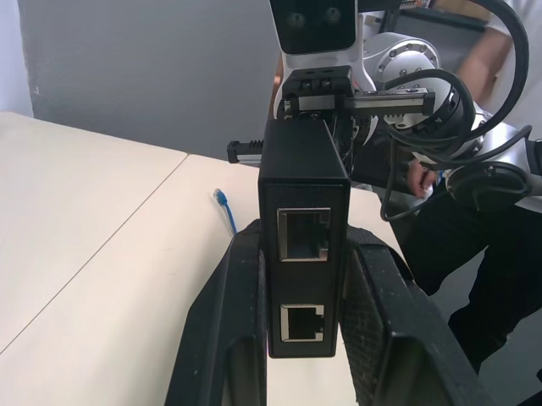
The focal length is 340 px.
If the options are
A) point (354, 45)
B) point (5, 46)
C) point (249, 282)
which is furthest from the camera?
point (5, 46)

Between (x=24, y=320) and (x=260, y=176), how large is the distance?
1.022ft

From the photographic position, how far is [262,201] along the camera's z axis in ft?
0.253

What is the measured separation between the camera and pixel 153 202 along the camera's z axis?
48.0 centimetres

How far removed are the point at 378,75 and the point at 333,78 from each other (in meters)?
0.116

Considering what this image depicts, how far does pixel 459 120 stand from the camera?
0.262 m

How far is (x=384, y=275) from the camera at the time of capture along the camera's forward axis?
0.068 meters

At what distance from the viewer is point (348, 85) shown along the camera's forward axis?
0.165 meters

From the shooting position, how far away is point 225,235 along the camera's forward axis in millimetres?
444

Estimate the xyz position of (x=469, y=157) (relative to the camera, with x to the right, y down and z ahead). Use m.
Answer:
(0.174, -0.040, 0.292)

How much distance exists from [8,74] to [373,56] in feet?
2.566

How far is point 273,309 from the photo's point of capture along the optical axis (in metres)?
0.086

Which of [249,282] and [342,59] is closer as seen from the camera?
[249,282]

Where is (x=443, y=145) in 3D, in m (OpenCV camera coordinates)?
(0.139, -0.048, 0.270)

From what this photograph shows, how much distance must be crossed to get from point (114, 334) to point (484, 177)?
1.147ft

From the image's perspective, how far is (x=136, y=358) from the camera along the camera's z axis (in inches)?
10.66

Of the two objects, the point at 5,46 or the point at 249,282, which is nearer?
the point at 249,282

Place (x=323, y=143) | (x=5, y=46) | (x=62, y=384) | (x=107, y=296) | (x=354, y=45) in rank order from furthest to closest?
(x=5, y=46) > (x=107, y=296) > (x=62, y=384) > (x=354, y=45) > (x=323, y=143)

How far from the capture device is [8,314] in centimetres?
28.3

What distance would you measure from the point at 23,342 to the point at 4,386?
36 mm

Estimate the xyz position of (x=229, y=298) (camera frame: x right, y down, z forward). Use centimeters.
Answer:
(-0.8, 1.8, 6.4)

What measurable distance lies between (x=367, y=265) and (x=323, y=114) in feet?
0.374

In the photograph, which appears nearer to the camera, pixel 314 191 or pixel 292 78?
pixel 314 191
